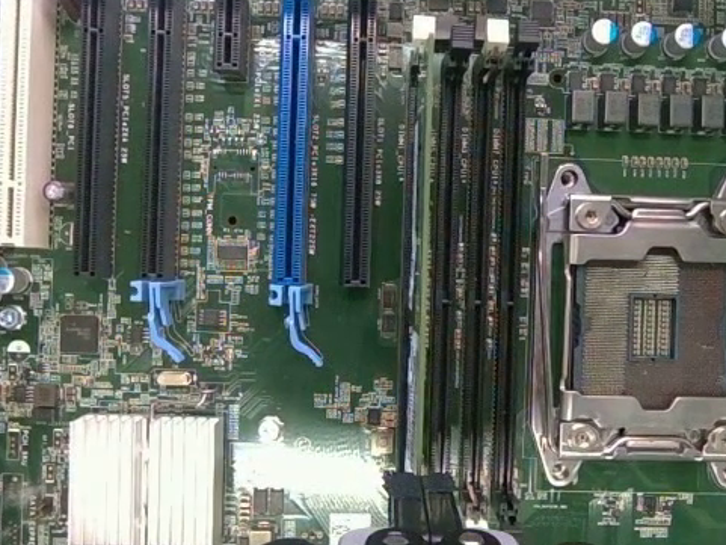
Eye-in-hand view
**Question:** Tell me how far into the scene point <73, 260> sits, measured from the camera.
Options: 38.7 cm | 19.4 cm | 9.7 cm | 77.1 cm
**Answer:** 19.4 cm

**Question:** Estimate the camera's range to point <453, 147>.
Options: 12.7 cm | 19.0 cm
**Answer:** 19.0 cm

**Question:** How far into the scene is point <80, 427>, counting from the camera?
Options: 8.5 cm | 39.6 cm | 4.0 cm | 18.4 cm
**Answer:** 18.4 cm

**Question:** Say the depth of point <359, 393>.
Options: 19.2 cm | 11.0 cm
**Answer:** 19.2 cm

